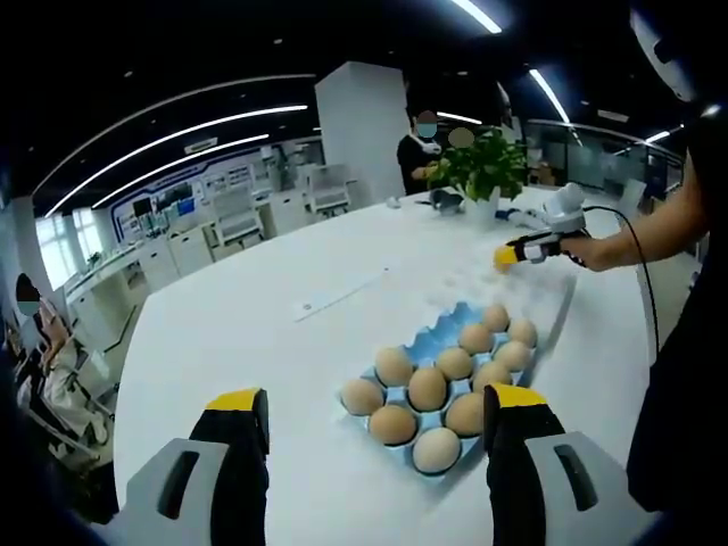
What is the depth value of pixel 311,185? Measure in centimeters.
about 257.0 cm
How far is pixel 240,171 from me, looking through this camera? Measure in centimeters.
about 559.1 cm
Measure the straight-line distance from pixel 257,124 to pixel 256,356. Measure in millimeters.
about 6420 mm
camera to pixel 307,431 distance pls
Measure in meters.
about 0.229 m
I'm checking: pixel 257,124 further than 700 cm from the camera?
no
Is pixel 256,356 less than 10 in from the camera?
no
